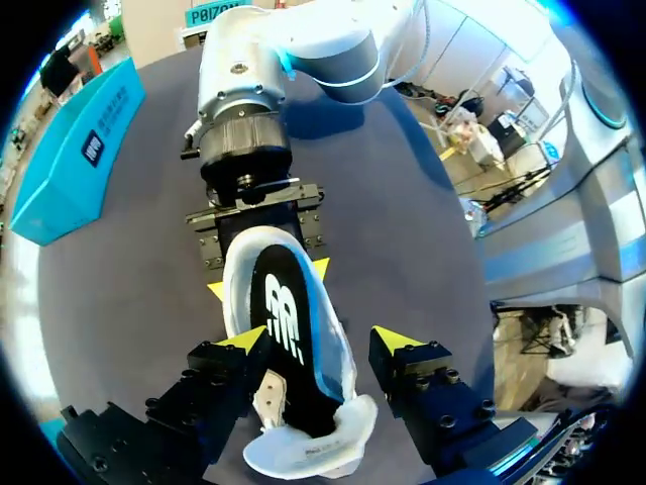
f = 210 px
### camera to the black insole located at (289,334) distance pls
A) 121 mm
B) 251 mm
A) 121 mm

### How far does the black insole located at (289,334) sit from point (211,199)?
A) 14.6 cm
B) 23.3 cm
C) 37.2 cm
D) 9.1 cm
A) 14.6 cm

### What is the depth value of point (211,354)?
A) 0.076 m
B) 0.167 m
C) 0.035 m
A) 0.076 m

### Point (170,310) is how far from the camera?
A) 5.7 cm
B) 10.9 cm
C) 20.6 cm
C) 20.6 cm

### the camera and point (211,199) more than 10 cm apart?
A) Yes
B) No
A) Yes

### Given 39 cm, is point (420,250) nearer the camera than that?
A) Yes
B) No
A) Yes

